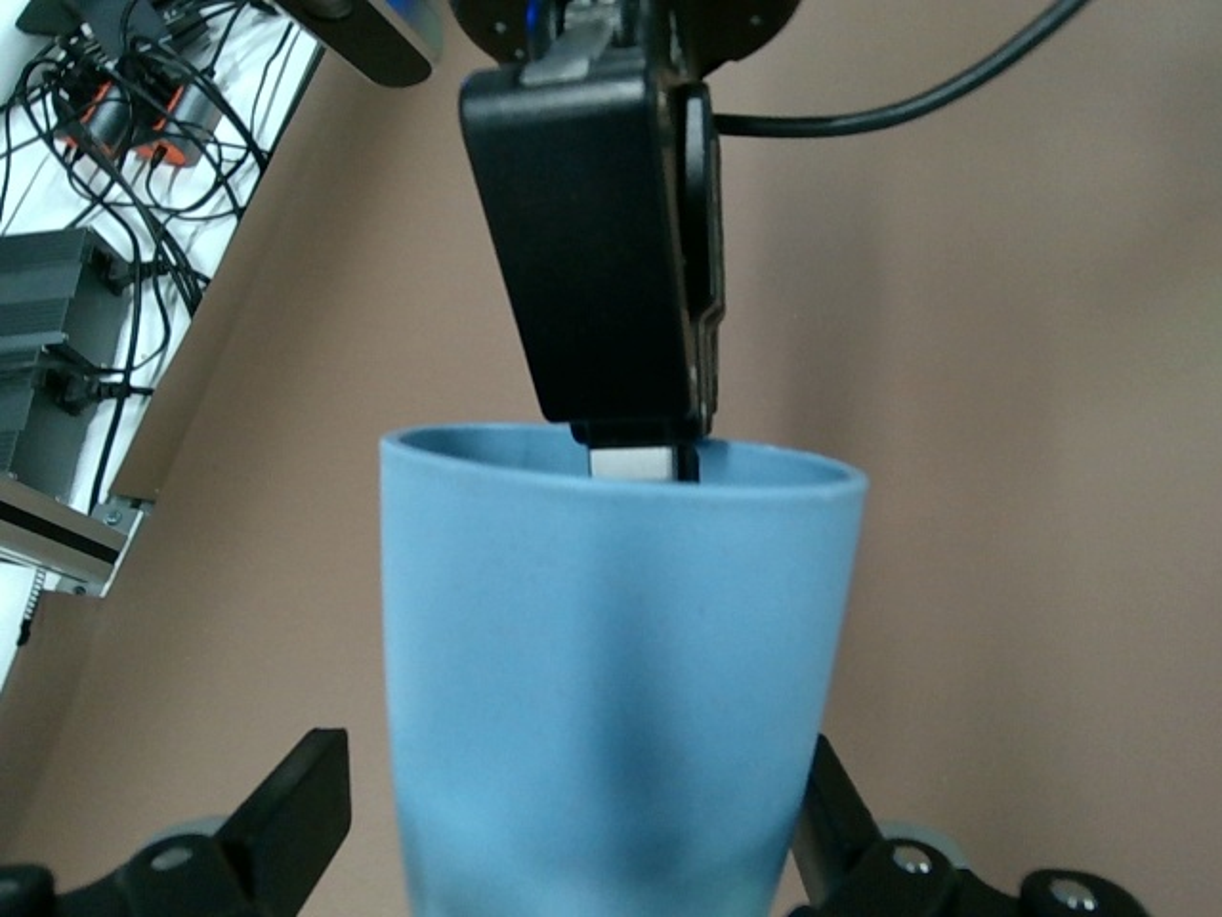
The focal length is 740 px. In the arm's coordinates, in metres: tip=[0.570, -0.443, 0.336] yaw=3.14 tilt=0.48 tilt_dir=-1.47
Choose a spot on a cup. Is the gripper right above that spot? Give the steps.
Cup: pixel (613, 669)
Spot straight below the gripper: (570, 746)
Error right in the picture: about 0.015 m
Error up in the picture: about 0.008 m
Picture right, in the arm's axes = (cos(yaw), sin(yaw)) = (cos(3.14), sin(3.14)) = (-1.000, 0.002)
Picture up, in the arm's axes = (-sin(yaw), cos(yaw)) = (-0.002, -1.000)
Move = error right * picture right + error up * picture up = 0.015 * (-1.000, 0.002) + 0.008 * (-0.002, -1.000) = (-0.015, -0.008) m
Goal = tip + move = (0.570, -0.443) + (-0.015, -0.008) = (0.555, -0.451) m
Length of the move = sqrt((-0.015)^2 + (-0.008)^2) = 0.017 m
Lined up (within 0.02 m)? 0.017 < 0.02, so yes
